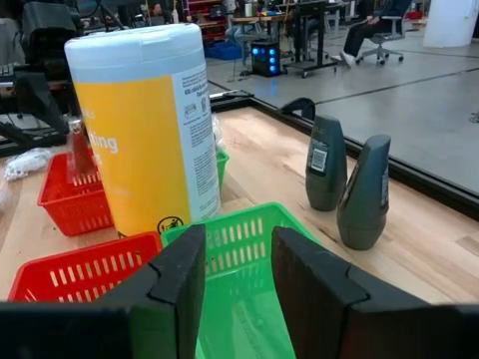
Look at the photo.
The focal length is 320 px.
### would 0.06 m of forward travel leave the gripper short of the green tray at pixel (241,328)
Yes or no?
yes

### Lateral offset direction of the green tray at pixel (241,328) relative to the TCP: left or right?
right

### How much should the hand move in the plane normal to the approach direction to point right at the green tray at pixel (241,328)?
right by 0.015 m, down by 0.140 m

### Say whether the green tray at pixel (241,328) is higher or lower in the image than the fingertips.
lower

